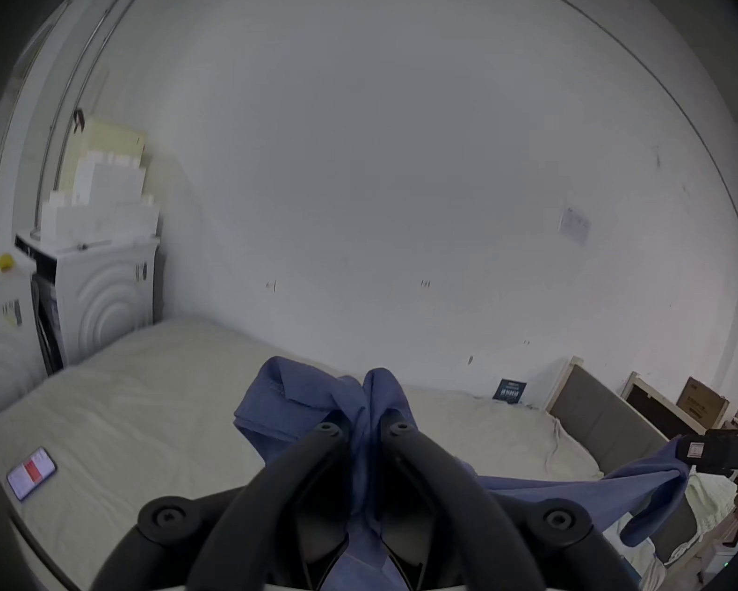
- the point at (255, 296) behind the point at (142, 331) (depth): 31.8 cm.
- the point at (442, 382) behind the point at (349, 200) (depth): 18.0 cm.
- the point at (408, 384) behind the point at (307, 179) (depth): 18.8 cm.
- estimated depth of the point at (371, 262): 108.6 cm.
- d(the point at (442, 382), the point at (142, 331)): 136.1 cm.
- Distance (the point at (307, 179), the point at (408, 384)): 101.3 cm.
- distance the point at (349, 200) to the point at (255, 296): 59.4 cm.
